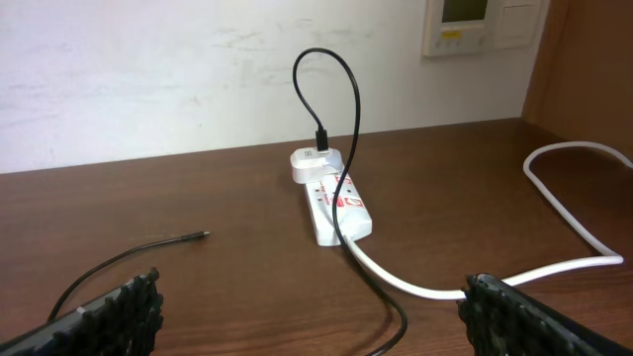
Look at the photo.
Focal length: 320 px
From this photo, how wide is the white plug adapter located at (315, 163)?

The span of the white plug adapter located at (315, 163) from edge to edge is 45 millimetres.

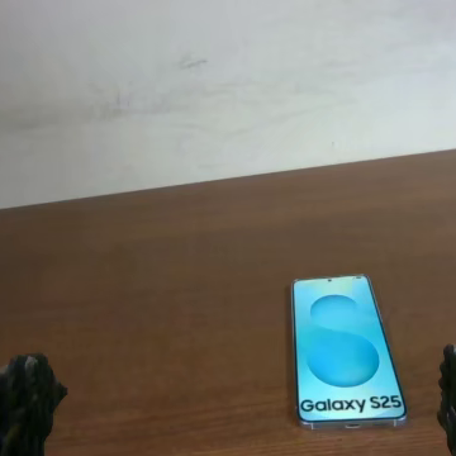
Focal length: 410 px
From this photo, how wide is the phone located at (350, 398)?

The span of the phone located at (350, 398) from edge to edge is 69 millimetres.

